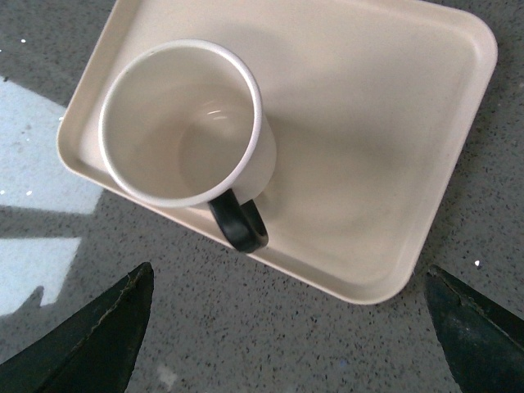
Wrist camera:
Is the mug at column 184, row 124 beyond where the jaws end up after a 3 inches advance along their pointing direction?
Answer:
Yes.
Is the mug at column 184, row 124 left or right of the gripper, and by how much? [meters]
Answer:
0.069 meters left.
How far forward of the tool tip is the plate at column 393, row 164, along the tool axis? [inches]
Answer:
5.7 inches.
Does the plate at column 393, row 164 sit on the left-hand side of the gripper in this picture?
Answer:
No.
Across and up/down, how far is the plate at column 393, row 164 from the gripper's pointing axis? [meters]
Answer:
0.088 meters right, 0.027 meters down.
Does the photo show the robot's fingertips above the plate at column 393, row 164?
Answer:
No.
